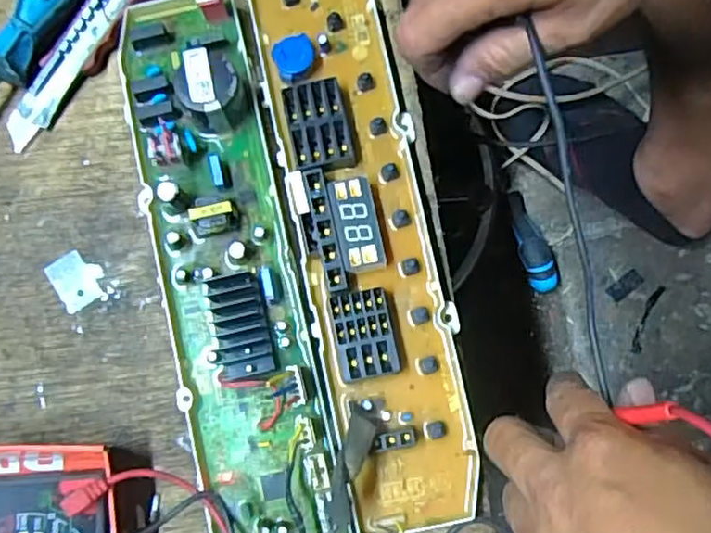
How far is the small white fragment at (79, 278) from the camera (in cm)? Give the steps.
Edges: (64, 254), (91, 304)
Real size ≈ 3.3 cm
Size in the image = √((91 − 64)² + (304 − 254)²) = 57 px
Focal length ≈ 650 px
Distance from the camera = focal length × real size ÷ size in the image = 650 × 3.3 ÷ 57 = 37.6 cm
